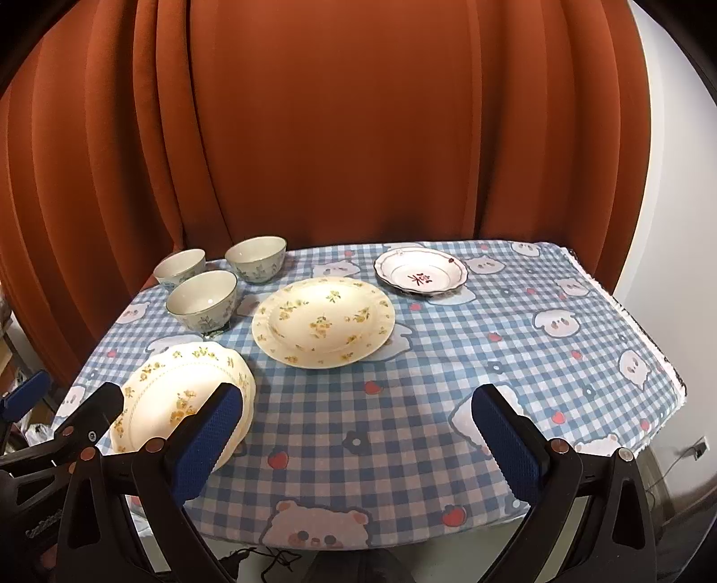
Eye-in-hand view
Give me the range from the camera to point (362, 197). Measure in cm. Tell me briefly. Measured from the camera, point (362, 197) is 58.7 cm away.
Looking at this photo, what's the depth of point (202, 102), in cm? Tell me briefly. The camera is separated from point (202, 102) by 38.3 cm.
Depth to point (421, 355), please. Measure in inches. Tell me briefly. The estimated depth of point (421, 355) from the camera is 14.6 in.
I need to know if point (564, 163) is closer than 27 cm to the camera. No.
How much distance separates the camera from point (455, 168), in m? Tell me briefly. Measured from the camera, point (455, 168) is 0.542 m away.
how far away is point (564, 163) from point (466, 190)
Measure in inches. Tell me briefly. As the crow flies, point (466, 190) to point (564, 163) is 13.1 in.
